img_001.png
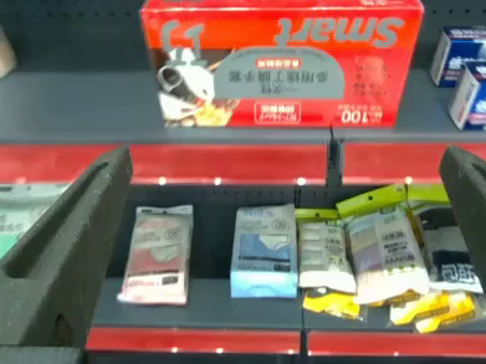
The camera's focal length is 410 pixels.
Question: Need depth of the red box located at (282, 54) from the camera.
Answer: Around 14.0 inches.

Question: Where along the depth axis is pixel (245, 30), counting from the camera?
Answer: Around 13.5 inches.

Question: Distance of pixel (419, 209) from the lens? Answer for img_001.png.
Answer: Around 29.1 inches.

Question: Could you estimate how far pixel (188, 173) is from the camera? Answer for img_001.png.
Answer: Around 16.1 inches.

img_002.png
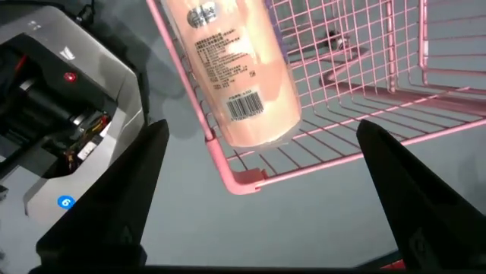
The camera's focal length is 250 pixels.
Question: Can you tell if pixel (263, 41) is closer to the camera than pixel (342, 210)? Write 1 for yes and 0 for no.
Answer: 1

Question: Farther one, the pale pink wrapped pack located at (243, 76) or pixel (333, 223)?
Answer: Pixel (333, 223).

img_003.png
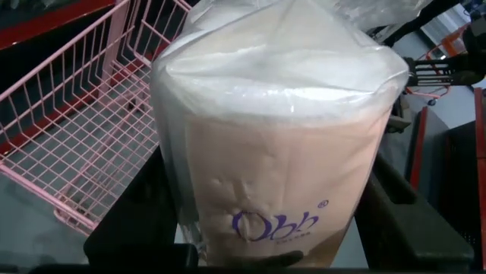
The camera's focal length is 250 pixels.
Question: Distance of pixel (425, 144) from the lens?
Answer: Around 76.5 inches.

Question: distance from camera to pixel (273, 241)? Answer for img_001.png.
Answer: Around 30.5 inches.

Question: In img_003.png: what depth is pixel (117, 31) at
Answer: Around 22.7 inches.

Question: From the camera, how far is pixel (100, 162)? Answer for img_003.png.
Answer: Around 41.3 inches.

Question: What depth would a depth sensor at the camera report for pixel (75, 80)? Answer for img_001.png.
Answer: Around 20.4 inches.

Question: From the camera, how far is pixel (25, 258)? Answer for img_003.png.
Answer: Around 31.9 inches.

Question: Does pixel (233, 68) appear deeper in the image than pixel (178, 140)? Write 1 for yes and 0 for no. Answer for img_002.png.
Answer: 0

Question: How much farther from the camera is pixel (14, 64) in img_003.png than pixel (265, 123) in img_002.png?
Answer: 18.0 inches.

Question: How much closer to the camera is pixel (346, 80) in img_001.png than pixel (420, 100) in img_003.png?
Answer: 80.2 inches.

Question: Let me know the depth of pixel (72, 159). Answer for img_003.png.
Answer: Around 40.5 inches.

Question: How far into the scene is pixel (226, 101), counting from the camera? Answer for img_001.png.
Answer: Around 15.5 inches.

